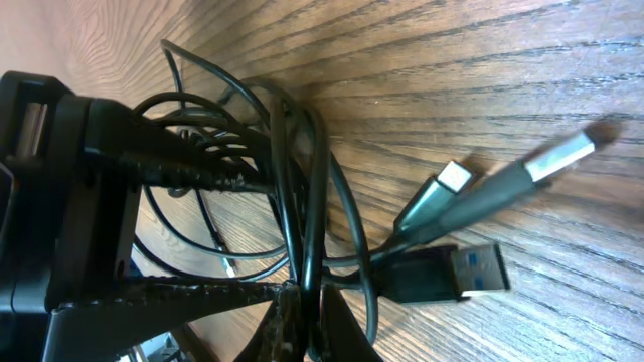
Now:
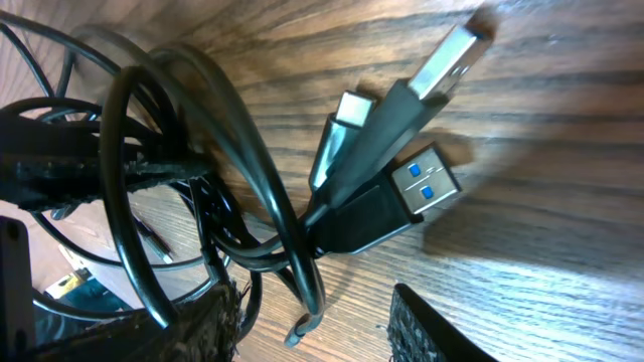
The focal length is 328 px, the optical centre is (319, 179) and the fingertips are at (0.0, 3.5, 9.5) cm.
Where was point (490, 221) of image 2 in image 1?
[523, 328]
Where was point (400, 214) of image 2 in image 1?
[449, 290]
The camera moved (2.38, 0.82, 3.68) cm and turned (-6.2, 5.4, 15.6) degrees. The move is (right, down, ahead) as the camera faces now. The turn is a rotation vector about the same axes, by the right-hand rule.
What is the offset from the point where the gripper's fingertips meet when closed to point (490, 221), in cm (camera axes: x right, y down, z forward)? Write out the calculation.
Same point in image 1: (523, 328)
Lens distortion: small, but the parallax is too slight for a reliable depth
Depth ≈ 8.1 cm
Right of the camera = (x − centre x) × depth / focal length = (490 − 319) × 8.1 / 328 = 4.2 cm
Down from the camera = (y − centre y) × depth / focal length = (221 − 179) × 8.1 / 328 = 1.0 cm
From the fingertips = (right, down, depth) − fingertips = (4.2, 1.0, 8.1) − (0.0, 3.5, 9.5) = (4.2, -2.5, -1.4) cm
Would the fingertips close on that exact spot? no
